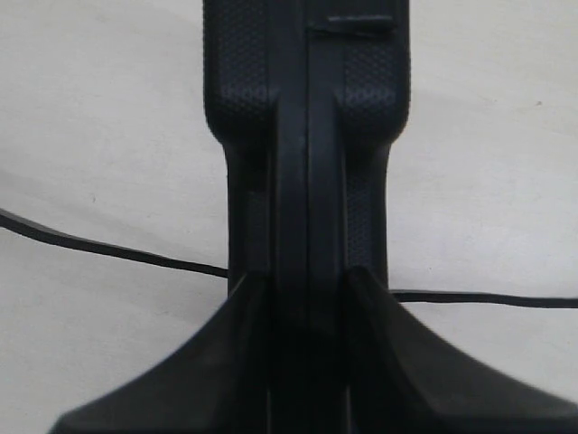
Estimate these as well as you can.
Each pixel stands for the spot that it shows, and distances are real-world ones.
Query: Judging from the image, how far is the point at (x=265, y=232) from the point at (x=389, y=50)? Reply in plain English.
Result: Straight-line distance, the point at (x=265, y=232) to the point at (x=389, y=50): 6.2 cm.
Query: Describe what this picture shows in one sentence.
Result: A black, partly textured device or gripper part is seen close up over a pale surface, with a thin black cord running across behind it.
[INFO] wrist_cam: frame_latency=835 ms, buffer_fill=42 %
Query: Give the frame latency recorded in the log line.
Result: 835 ms
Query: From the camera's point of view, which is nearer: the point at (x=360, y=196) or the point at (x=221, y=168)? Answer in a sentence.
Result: In this photo, of the point at (x=360, y=196) and the point at (x=221, y=168), the one closer to the camera is the point at (x=360, y=196).
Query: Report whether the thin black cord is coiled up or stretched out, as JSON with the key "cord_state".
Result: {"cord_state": "stretched out"}
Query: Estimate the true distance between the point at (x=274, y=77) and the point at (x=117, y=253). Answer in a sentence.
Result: The point at (x=274, y=77) and the point at (x=117, y=253) sit about 24.8 cm from each other.
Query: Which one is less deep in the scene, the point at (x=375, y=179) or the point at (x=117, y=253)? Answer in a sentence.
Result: Out of the point at (x=375, y=179) and the point at (x=117, y=253), closest to the camera is the point at (x=375, y=179).
